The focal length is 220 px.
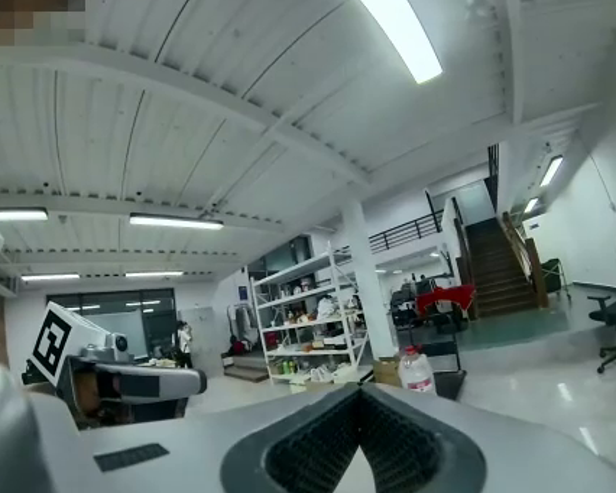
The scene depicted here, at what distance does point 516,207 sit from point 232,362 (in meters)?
9.212

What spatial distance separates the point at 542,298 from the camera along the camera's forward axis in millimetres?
2298

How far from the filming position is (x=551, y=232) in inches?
130.37

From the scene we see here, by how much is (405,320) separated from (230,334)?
16.498ft

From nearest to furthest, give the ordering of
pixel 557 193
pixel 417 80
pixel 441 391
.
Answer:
pixel 417 80 < pixel 441 391 < pixel 557 193

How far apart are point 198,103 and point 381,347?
3.173 meters

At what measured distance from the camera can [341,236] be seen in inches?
260.00

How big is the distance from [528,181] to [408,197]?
18.132 ft

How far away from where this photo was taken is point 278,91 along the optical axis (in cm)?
168.7

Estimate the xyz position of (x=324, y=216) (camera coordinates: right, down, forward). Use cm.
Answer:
(26.5, -50.7, 366.9)

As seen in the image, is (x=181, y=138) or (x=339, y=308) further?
(x=339, y=308)

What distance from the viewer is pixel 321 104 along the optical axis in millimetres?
1857

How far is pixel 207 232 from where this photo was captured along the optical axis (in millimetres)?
4047

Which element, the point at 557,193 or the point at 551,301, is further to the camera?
the point at 557,193

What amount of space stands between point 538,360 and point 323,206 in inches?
142.14

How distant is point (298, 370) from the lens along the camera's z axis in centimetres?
336.5

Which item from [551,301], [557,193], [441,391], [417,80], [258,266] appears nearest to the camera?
[417,80]

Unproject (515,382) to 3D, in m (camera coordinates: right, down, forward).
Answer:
(1.898, 1.258, 1.209)

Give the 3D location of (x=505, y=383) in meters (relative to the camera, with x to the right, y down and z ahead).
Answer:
(1.833, 1.297, 1.279)

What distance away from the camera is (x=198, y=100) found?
4.814 feet

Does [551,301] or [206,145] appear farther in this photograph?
[551,301]

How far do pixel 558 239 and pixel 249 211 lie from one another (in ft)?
22.291

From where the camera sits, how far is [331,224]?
6599 mm
